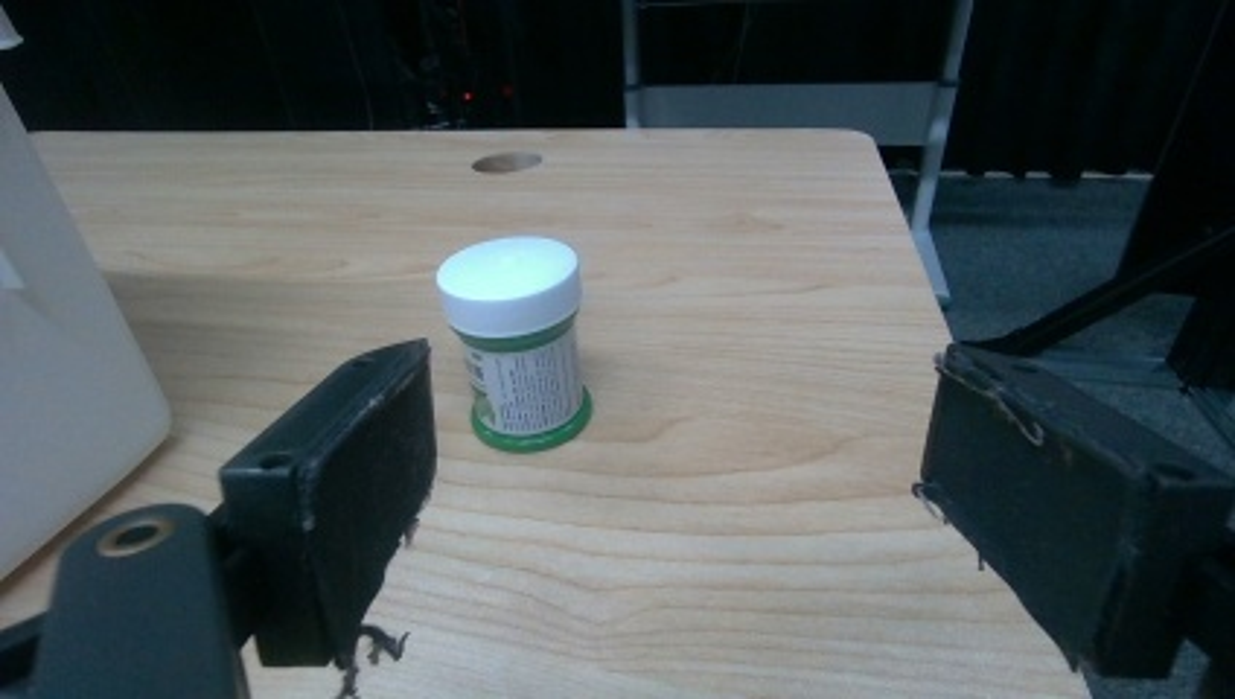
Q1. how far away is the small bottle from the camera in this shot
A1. 170 millimetres.

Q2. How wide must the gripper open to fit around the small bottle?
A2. 31 millimetres.

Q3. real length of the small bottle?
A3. 63 millimetres.

